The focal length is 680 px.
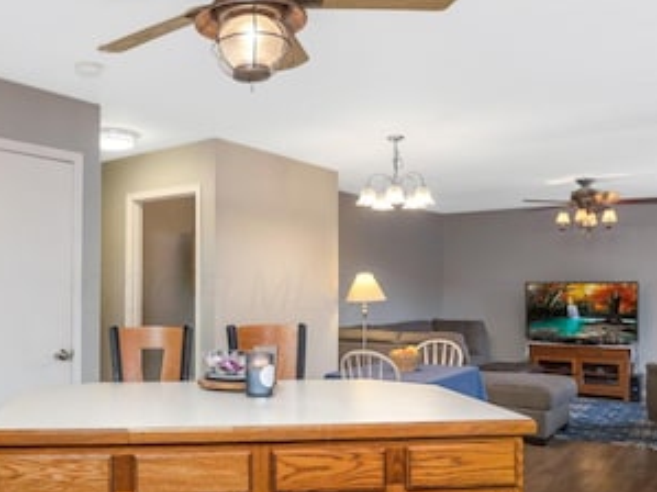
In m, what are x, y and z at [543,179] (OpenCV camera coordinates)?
(1.99, -0.62, 6.98)

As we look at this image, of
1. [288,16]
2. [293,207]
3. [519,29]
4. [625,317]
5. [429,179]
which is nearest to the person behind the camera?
[288,16]

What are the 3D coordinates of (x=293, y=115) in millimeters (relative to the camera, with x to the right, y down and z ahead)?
(-241, -796, 4252)

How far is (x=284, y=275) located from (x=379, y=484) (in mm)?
3576

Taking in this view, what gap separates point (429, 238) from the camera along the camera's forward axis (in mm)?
9737

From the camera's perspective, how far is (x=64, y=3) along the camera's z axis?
8.25ft

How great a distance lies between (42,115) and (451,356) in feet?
12.3

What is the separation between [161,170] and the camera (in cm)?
499

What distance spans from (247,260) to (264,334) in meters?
1.74

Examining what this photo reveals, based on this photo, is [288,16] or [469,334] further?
[469,334]

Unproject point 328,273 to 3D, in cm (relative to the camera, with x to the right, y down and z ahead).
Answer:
(-3, 25, 598)

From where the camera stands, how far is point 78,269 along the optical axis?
11.9ft

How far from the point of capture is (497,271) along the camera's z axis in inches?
379

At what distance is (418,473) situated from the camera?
192 centimetres

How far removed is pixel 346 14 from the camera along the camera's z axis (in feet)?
9.19

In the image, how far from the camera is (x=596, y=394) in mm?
8444

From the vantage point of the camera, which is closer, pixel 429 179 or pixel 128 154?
pixel 128 154

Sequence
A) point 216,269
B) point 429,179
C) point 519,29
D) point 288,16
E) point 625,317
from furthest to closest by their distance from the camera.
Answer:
1. point 625,317
2. point 429,179
3. point 216,269
4. point 519,29
5. point 288,16

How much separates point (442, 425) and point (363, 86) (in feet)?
7.34

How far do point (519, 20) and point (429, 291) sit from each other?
6.95m

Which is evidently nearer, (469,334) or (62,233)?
(62,233)

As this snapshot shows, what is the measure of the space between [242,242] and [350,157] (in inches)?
47.4

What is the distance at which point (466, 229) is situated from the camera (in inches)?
390
